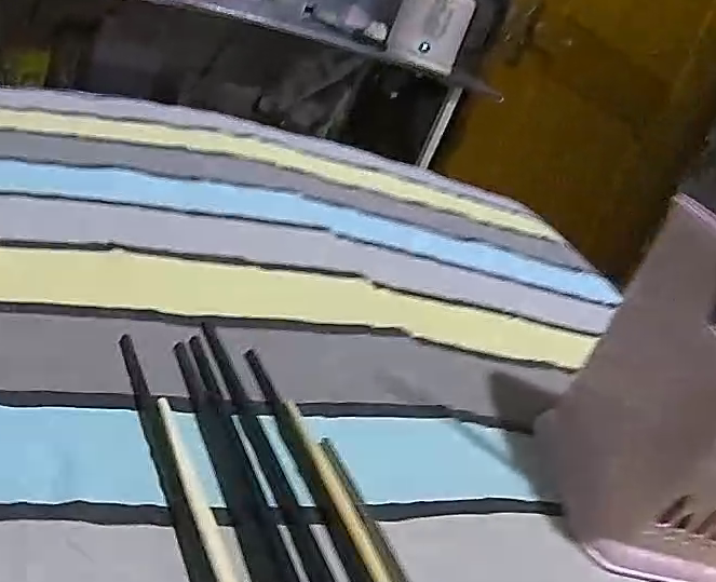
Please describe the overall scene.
A surface with a striped covering in yellow, light blue and grey fills much of the view, and several thin dark and pale sticks lie on it near the bottom. A pale, pinkish-white object with slots stands at the right edge. The background contains a dark, cluttered area and a brownish-yellow panel.
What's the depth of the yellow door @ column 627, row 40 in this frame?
~62.6 inches
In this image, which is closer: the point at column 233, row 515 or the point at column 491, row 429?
the point at column 233, row 515
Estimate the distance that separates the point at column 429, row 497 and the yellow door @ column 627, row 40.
~67.2 inches
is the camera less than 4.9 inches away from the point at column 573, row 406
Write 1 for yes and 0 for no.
0
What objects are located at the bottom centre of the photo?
Thin sticks resembling chopsticks
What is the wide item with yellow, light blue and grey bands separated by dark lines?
It appears to be a striped covering, such as a tablecloth, spread over a surface.
